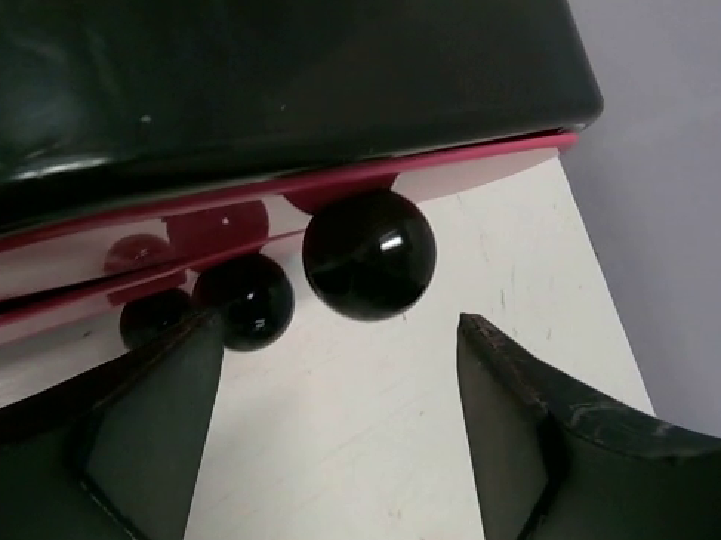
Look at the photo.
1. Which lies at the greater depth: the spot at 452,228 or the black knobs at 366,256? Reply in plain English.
Given the spot at 452,228 and the black knobs at 366,256, the farther one from the lens is the spot at 452,228.
